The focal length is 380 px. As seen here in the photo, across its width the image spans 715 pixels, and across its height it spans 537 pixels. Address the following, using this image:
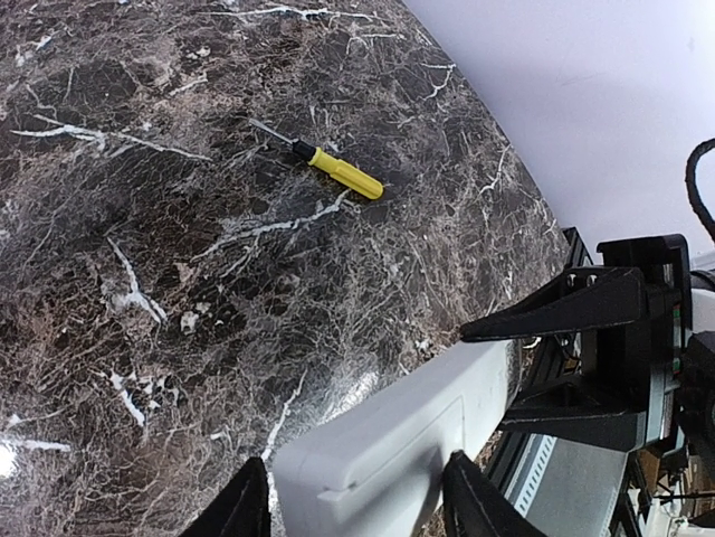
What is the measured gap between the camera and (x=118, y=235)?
23.7 centimetres

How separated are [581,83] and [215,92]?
601 mm

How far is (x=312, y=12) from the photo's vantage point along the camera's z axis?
42.1 cm

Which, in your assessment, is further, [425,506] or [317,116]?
[317,116]

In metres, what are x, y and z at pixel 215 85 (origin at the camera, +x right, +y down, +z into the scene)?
(-0.123, -0.170, 0.312)

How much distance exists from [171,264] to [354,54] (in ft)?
1.171

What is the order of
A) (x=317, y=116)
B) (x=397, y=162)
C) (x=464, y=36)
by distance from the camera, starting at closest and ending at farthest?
(x=317, y=116) → (x=397, y=162) → (x=464, y=36)

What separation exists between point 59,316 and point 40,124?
5.87 inches

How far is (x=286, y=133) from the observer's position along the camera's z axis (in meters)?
0.344

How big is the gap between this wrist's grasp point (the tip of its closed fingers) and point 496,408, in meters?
0.070

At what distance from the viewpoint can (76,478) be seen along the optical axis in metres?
0.176

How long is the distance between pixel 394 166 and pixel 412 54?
248 millimetres

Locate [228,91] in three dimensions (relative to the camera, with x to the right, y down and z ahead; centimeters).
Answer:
(-11.1, -16.7, 32.0)

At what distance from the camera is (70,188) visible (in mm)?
222

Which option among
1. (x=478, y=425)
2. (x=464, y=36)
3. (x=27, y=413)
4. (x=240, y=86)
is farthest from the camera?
(x=464, y=36)

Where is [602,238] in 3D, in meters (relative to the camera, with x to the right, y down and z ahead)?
(0.536, -0.066, 0.682)

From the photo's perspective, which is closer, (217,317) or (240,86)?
(217,317)

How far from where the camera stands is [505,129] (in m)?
0.665

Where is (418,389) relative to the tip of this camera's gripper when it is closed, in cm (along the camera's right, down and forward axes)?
(1.7, -2.1, 0.8)

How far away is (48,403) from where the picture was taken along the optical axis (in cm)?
18.1

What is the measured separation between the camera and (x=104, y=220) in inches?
9.17

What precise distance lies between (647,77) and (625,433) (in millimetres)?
650

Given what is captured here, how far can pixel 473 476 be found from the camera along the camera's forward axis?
7.6 centimetres

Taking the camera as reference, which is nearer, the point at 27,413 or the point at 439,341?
the point at 27,413

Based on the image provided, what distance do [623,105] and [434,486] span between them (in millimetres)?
713

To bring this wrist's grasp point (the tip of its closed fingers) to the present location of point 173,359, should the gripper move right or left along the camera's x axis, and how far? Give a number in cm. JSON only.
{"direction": "left", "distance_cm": 12.1}

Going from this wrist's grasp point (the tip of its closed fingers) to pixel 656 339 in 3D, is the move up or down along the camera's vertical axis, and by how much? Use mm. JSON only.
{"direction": "up", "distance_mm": 26}
